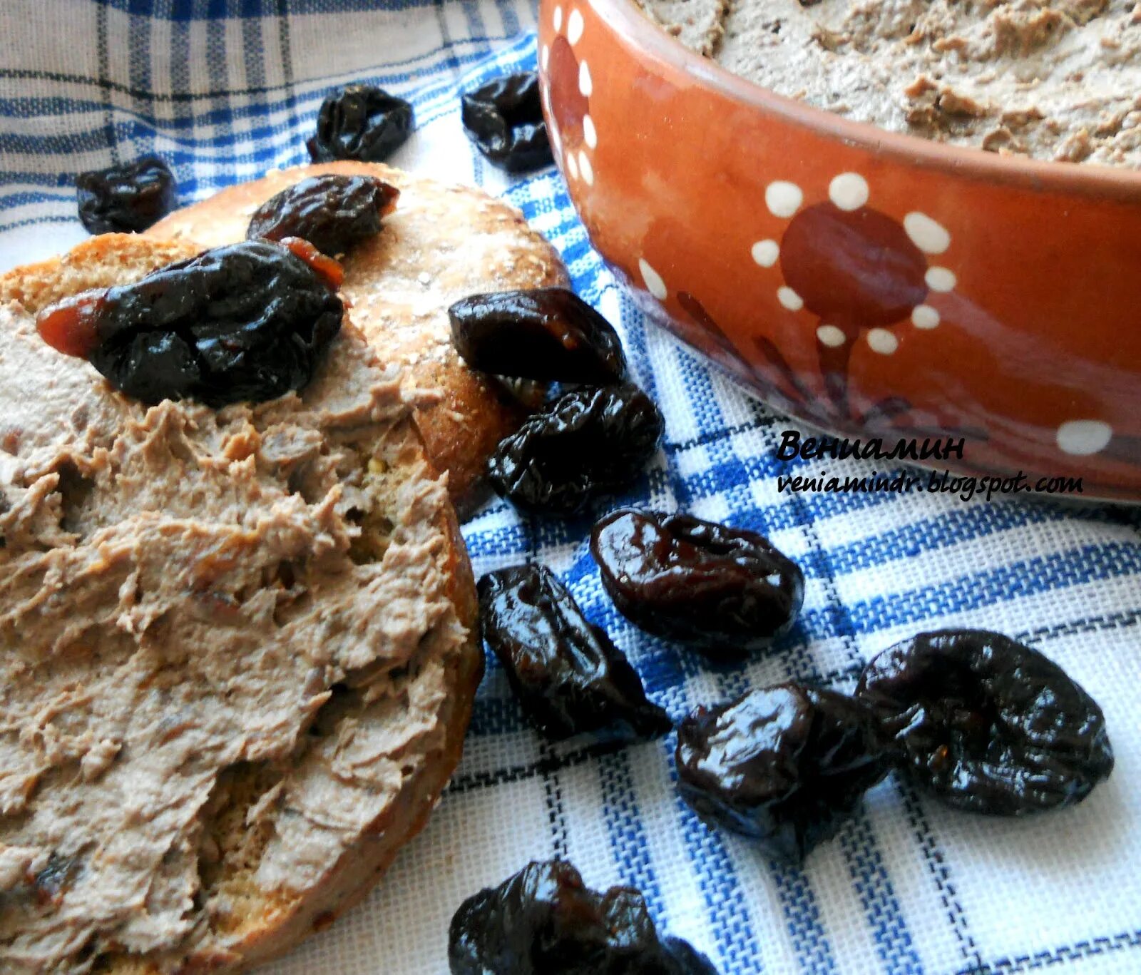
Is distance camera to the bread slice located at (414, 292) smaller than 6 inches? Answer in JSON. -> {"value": false}
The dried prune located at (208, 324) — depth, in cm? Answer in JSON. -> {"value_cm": 22.3}
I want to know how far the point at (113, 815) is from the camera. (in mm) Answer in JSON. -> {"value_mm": 205}
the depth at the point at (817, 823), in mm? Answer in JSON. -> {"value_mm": 209}
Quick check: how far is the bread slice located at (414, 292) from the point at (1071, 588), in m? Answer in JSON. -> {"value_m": 0.121}
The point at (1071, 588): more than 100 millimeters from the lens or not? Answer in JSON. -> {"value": true}
